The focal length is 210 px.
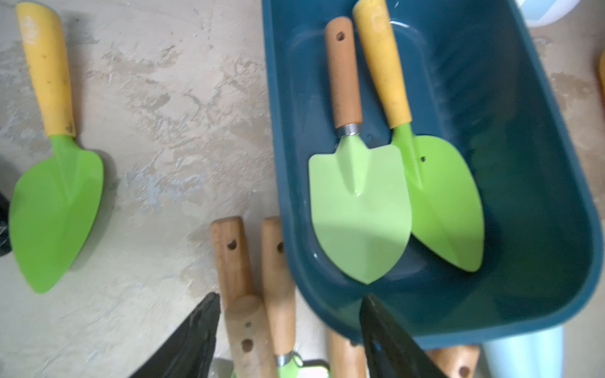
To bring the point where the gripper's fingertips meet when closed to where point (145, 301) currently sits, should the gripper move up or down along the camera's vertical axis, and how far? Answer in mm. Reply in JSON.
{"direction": "down", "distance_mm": 32}

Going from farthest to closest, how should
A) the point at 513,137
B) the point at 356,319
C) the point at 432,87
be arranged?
the point at 432,87 → the point at 513,137 → the point at 356,319

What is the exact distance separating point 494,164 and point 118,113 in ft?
1.006

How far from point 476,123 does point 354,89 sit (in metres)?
0.098

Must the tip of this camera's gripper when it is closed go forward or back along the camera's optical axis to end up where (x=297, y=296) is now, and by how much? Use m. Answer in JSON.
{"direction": "forward", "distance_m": 0.064}

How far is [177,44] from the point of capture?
0.205 meters

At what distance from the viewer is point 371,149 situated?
17.1cm

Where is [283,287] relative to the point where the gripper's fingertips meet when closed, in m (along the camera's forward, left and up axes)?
(0.035, 0.007, -0.010)

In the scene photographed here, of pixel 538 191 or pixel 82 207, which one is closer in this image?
pixel 538 191

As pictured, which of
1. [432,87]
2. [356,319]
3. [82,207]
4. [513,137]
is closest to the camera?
[356,319]

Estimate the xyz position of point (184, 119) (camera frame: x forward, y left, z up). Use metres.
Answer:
(0.189, 0.098, 0.054)

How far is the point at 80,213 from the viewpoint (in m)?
0.165

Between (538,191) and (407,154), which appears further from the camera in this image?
(407,154)

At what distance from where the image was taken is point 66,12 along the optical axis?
0.697 ft

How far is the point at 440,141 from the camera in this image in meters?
0.176

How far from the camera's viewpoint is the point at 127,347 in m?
0.151

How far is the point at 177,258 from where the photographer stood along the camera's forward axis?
0.164 m

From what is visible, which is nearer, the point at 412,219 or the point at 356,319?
the point at 356,319

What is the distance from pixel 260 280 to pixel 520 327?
0.478 feet

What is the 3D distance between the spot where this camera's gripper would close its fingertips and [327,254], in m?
0.063

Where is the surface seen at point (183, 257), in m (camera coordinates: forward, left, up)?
(0.165, 0.086, -0.054)

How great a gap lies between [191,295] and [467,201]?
218 mm

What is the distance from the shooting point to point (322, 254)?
0.158 metres

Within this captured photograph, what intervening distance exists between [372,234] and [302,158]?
0.254 ft

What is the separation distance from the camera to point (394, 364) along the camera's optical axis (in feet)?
0.220

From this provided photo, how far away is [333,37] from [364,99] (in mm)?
54

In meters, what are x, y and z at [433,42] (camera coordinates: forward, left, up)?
(0.194, -0.128, 0.121)
